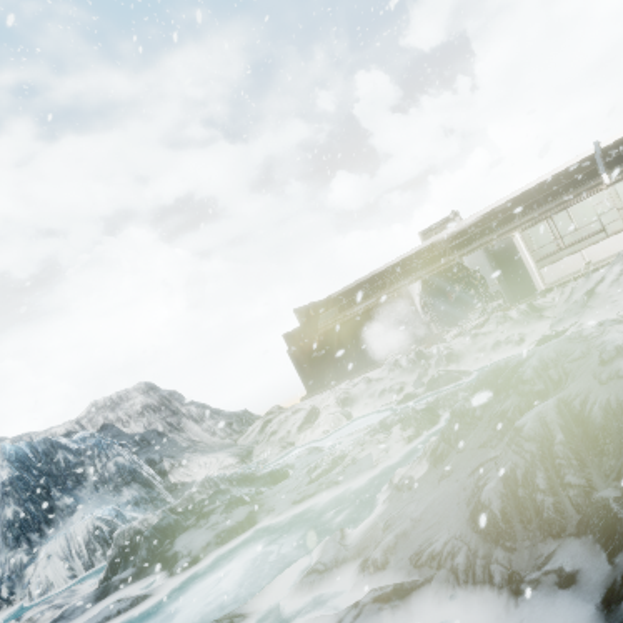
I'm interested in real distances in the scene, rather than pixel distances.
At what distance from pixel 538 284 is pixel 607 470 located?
58.9 ft

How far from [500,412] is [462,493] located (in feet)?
4.26

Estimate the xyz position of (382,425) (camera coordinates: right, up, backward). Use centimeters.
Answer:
(198, -310, -1414)

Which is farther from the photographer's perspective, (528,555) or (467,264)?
(467,264)

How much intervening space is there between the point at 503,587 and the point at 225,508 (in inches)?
375

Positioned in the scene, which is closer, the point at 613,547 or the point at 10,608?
the point at 613,547

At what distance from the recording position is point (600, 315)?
15.1m

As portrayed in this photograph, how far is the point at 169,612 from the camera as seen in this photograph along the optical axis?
33.8ft

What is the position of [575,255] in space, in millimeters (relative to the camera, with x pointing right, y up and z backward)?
(10608, 2207, -20145)

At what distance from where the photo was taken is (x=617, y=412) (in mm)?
5171

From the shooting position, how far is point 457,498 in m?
6.67

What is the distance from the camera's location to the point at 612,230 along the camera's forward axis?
19.2m

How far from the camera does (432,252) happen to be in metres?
26.1

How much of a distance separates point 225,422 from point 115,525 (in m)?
10.2

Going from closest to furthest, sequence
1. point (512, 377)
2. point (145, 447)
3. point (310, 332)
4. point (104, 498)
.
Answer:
point (512, 377) → point (104, 498) → point (145, 447) → point (310, 332)

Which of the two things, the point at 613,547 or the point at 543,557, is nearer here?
the point at 613,547

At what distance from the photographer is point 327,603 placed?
6.89m

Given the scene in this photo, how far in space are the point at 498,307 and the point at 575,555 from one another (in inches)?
782

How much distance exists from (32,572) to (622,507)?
19596mm

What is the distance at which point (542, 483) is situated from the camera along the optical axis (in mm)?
5219

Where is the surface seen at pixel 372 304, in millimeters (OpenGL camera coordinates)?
(3195, 323, -26569)

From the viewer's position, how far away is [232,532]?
11995 millimetres

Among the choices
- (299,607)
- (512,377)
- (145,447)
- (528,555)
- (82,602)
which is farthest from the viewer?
(145,447)
